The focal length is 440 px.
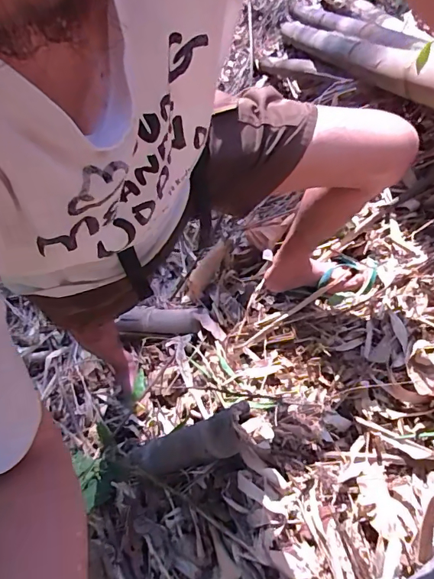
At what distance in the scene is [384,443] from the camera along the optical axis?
2.438ft

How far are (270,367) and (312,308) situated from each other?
0.540 ft

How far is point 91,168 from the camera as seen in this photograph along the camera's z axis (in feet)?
0.922

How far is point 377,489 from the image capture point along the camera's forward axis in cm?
67.4

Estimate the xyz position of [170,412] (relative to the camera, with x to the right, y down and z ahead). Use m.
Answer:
(-0.118, 0.314, 1.125)

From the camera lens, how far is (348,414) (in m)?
0.817

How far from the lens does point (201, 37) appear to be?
0.315 metres

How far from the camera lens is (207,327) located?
1.203 metres

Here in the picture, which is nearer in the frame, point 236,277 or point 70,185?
point 70,185

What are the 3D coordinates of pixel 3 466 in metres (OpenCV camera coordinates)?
(-0.147, 0.121, 0.304)

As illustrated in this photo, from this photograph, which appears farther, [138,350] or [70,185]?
[138,350]

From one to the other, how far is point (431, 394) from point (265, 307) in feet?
1.758

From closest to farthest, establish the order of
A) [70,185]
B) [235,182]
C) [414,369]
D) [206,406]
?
1. [70,185]
2. [235,182]
3. [414,369]
4. [206,406]

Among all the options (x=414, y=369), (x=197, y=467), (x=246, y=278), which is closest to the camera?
(x=414, y=369)

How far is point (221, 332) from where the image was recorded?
118.0 centimetres

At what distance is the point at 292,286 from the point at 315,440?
16.47 inches

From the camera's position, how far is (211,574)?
28.62 inches

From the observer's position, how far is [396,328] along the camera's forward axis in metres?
0.817

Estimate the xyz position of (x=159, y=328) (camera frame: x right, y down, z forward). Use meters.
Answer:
(-0.169, 0.115, 1.295)

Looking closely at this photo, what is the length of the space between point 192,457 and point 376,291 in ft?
1.685

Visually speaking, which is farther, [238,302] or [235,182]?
[238,302]

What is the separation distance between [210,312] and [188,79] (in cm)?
91.7

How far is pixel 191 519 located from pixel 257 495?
18.4 centimetres
